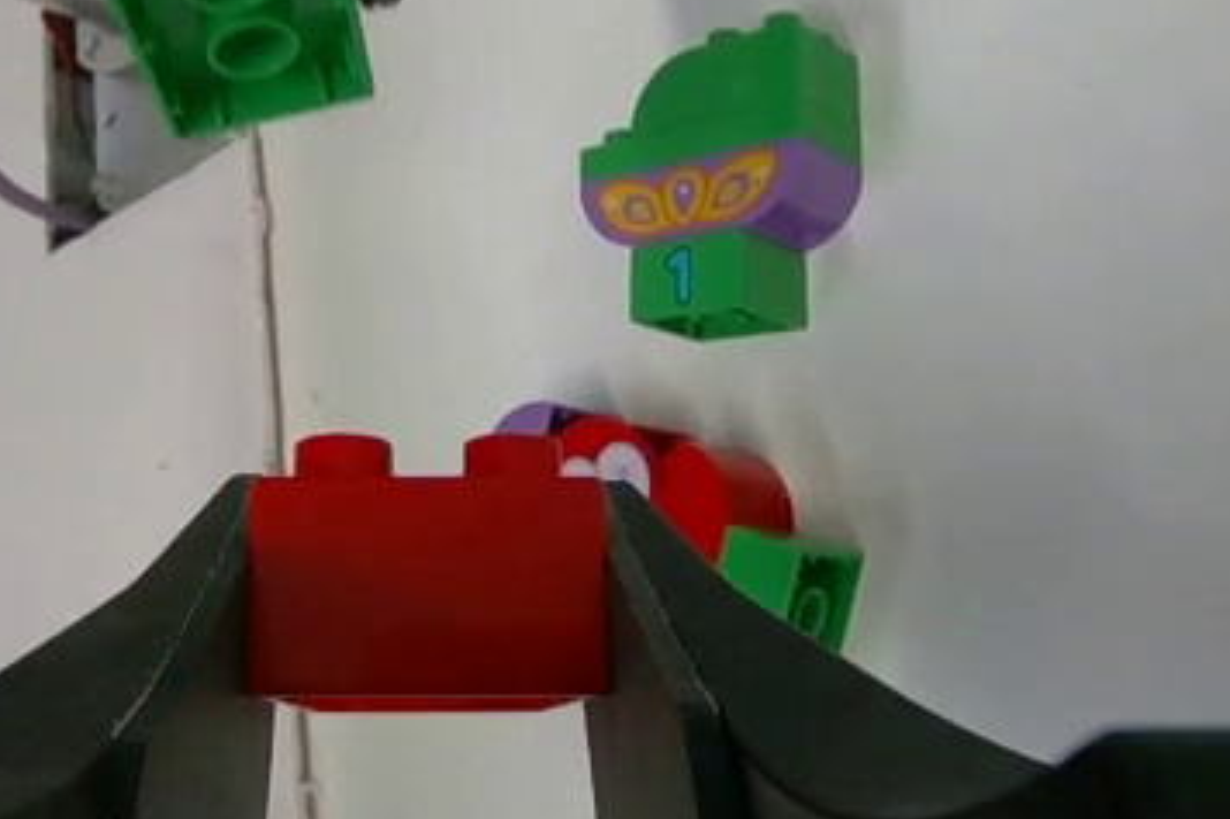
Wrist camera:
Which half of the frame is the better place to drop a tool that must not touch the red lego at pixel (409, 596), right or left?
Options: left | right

right

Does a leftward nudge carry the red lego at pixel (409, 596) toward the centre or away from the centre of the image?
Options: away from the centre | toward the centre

away from the centre

